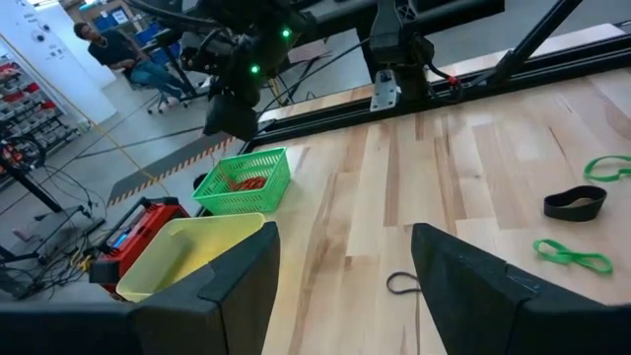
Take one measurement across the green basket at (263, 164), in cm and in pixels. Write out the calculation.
Real size ~ 16.9 cm
Edge pixels: (193, 194), (290, 177)
Size in pixels = sqrt((290 - 193)**2 + (194 - 177)**2) = 98 px
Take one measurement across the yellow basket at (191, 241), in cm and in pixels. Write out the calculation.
Real size ~ 16.9 cm
Edge pixels: (117, 285), (234, 215)
Size in pixels = sqrt((234 - 117)**2 + (285 - 215)**2) = 136 px
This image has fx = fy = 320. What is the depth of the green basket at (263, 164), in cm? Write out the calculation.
Depth = focal length * real size / size in pixels = 320 * 16.9 / 98 = 55.2 cm
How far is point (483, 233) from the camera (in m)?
0.35
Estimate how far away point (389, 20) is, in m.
0.52
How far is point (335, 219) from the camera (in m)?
0.45
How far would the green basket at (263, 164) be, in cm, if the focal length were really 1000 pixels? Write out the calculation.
Depth = focal length * real size / size in pixels = 1000 * 16.9 / 98 = 172.4 cm
